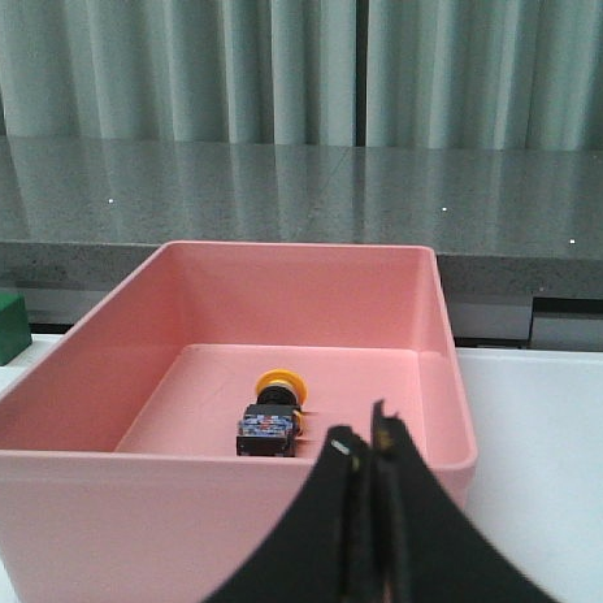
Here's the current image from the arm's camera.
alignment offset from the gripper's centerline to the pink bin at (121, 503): Left: 110 mm / down: 118 mm.
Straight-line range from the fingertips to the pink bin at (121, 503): 214 mm.
